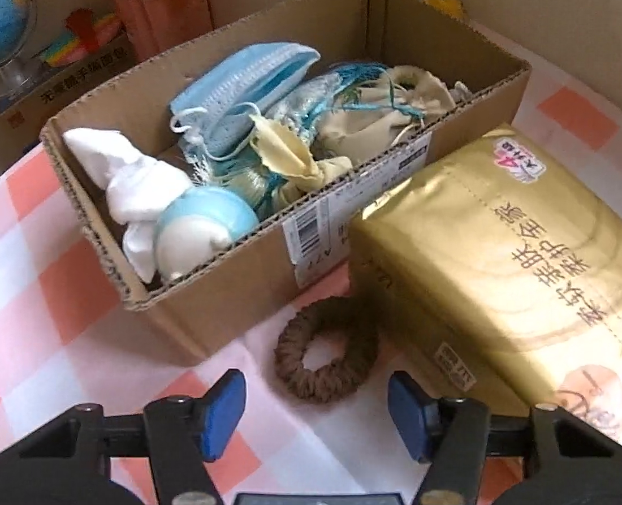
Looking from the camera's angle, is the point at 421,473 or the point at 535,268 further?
the point at 421,473

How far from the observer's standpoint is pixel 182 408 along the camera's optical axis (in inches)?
3.72

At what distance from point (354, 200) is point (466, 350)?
71 millimetres

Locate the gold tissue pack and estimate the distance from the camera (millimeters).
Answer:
(520, 272), 131 millimeters

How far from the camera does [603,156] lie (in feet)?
0.772

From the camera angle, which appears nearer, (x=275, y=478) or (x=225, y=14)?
(x=275, y=478)

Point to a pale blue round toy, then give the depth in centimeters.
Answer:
[204, 231], 15.4 centimeters

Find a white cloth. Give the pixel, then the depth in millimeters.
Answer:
(135,177), 184 millimeters

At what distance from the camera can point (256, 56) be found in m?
0.208

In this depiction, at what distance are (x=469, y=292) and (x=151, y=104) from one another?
7.59 inches

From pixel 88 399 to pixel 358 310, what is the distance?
0.462 ft

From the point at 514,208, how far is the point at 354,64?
0.174 meters

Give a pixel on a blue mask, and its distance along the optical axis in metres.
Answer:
(243,80), 0.201 metres

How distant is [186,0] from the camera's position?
25.63 inches

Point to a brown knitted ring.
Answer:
(325,350)

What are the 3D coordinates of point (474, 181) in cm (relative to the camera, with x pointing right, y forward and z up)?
(6.3, 15.2, 2.8)

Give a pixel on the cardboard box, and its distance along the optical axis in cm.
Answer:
(232,289), 15.2 cm

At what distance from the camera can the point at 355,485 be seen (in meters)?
0.153

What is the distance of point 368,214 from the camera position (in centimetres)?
15.0

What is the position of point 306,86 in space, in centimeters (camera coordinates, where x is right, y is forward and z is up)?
(-0.3, 20.5, 8.5)

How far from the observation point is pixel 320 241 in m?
0.170

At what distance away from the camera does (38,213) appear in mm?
247

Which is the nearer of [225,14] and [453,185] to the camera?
[453,185]
